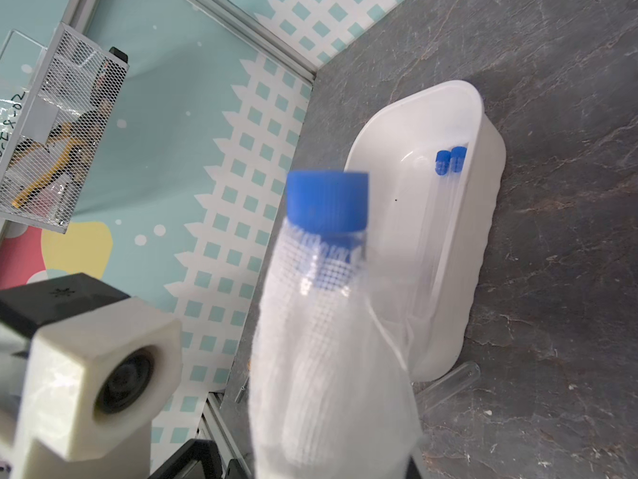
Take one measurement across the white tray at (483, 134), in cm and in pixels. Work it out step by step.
Real size ≈ 21.0 cm
Edges: (411, 95), (464, 334)
Size in pixels = √((464 − 411)² + (334 − 95)²) = 245 px
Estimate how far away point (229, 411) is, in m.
0.594
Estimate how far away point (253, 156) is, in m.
0.731
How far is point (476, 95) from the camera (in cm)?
24.3
